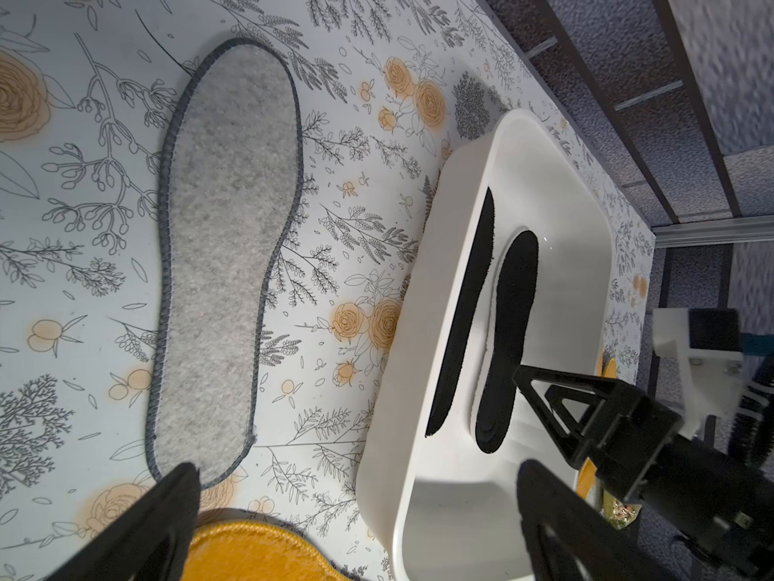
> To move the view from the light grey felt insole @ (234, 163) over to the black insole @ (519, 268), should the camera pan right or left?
right
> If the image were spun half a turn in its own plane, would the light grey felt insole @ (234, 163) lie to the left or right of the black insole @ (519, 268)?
right
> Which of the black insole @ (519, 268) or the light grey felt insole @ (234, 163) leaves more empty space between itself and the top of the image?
the black insole
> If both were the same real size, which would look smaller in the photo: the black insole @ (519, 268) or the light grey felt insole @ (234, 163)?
the black insole
